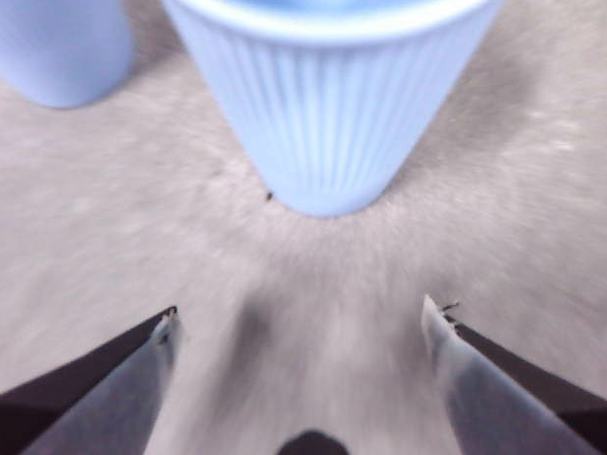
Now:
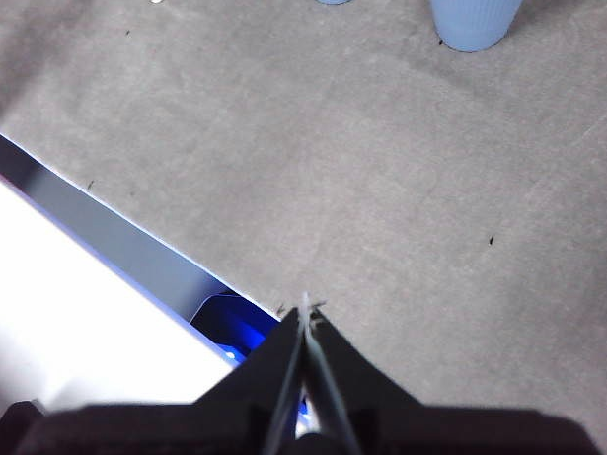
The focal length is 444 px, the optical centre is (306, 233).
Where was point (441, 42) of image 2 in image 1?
[270, 197]
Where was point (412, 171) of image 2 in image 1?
out of view
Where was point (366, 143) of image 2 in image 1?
hidden
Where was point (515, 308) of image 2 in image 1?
out of view
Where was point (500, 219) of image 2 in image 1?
out of view
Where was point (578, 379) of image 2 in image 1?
out of view
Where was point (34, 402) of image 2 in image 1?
out of view
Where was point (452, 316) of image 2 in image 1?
out of view
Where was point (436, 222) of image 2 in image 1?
out of view
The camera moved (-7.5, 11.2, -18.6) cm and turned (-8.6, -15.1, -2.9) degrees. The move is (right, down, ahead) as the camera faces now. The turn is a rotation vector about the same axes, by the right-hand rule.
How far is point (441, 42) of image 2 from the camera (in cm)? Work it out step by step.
Match in image 1: (270, 197)
Lens distortion: small
With the camera's turn undone = (270, 197) rotated by (8.6, 15.1, 2.9) degrees = (392, 128)
Shift in y = 128 - 42 = 86 px
Pixels from centre = 128 - 233 = -105 px
Depth = (focal length × move down - pixels from centre × move ahead) / shift = (444 × 11.2 - (-105) × (-18.6)) / 86 = (4972.8 - 1953) / 86 = 3019.8 / 86 = 35.1 cm
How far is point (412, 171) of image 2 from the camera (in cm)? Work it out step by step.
Match in image 1: out of view, so can't triangulate
Estimated depth ≈ 34.2 cm
